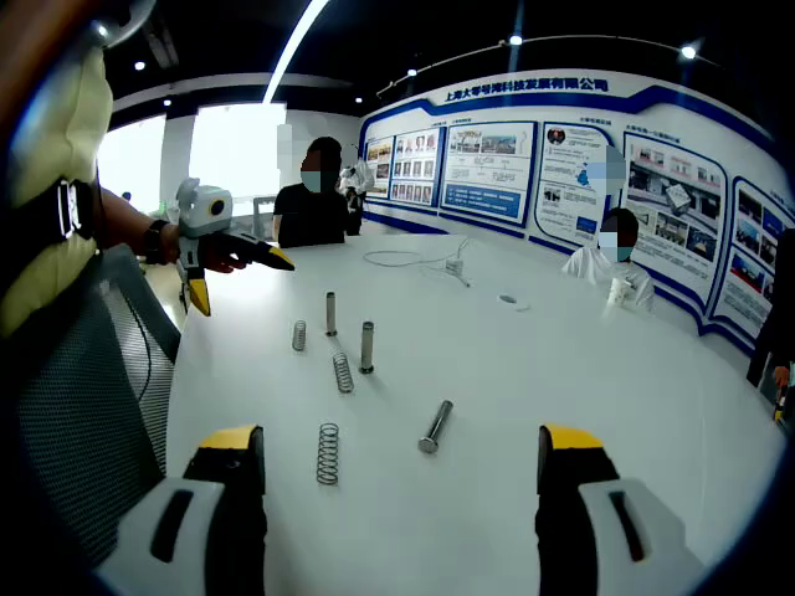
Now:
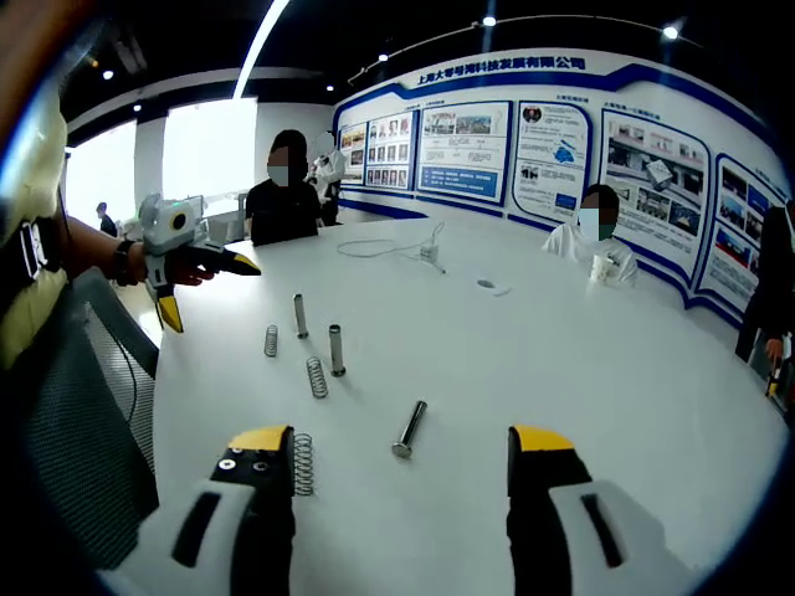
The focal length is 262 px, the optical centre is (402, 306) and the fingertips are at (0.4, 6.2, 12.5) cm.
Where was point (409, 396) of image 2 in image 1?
[434, 396]
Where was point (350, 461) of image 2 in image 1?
[376, 453]
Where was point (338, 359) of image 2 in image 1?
[368, 357]
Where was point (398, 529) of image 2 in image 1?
[420, 522]
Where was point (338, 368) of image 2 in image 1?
[366, 365]
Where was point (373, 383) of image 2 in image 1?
[398, 381]
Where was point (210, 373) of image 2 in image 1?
[233, 361]
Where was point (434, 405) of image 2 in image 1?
[457, 405]
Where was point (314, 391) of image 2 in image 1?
[340, 386]
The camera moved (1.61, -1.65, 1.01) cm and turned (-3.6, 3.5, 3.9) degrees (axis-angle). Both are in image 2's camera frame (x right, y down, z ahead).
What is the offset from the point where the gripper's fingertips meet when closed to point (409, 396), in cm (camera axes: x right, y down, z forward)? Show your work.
Same point in image 1: (434, 396)
Lens distortion: small
Corrected for the turn = (434, 396) rotated by (3.6, -3.5, -3.9) degrees = (423, 376)
Shift in y = 376 - 396 = -20 px
Pixels from centre = 376 - 306 = 70 px
Depth = (focal length * move down - pixels from centre * move ahead) / shift = (262 * (-1.65) - 70 * 1.01) / (-20) = (-432.3 - 70.7) / (-20) = -503 / (-20) = 25.1 cm
Right of the camera ~ 0.7 cm
Down from the camera ~ 9.0 cm
From the fingertips = (right, down, depth) - fingertips = (0.7, 9.0, 25.1) - (0.4, 6.2, 12.5) = (0.3, 2.8, 12.6) cm
Would the fingertips close on that exact spot? no
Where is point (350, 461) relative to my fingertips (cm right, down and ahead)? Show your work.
Same point in image 1: (376, 453)
Lens distortion: too large to triangulate
Depth by eye ~ 18.0 cm
Right of the camera ~ -4.1 cm
Down from the camera ~ 12.3 cm
From the fingertips = (right, down, depth) - fingertips = (-4.1, 12.3, 18.0) - (0.4, 6.2, 12.5) = (-4.5, 6.1, 5.5) cm
Would the fingertips close on that exact spot? no
